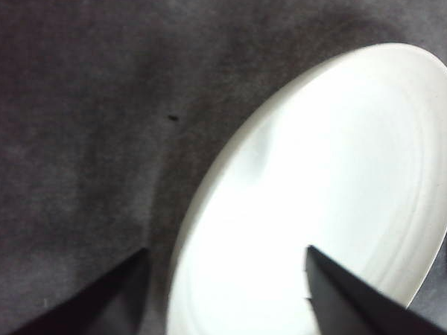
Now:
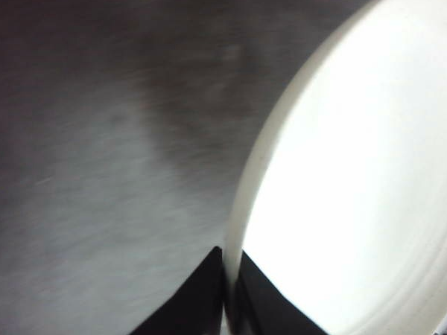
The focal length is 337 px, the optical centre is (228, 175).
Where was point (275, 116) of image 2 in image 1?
moved
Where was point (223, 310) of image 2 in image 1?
on the gripper
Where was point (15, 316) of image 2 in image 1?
out of view
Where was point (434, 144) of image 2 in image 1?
out of view
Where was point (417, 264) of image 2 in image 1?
out of view
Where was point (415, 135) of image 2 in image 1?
out of view
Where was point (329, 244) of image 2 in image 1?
out of view
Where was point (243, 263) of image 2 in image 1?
on the gripper
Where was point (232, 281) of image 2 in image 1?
on the gripper
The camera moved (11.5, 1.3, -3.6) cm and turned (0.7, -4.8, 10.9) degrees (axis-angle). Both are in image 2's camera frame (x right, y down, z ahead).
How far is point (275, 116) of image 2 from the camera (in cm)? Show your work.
In image 1: it moved, so can't triangulate
Estimated depth ≈ 8.5 cm
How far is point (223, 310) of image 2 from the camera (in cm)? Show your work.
In image 1: it moves with the camera, so can't triangulate
Estimated depth ≈ 11.3 cm
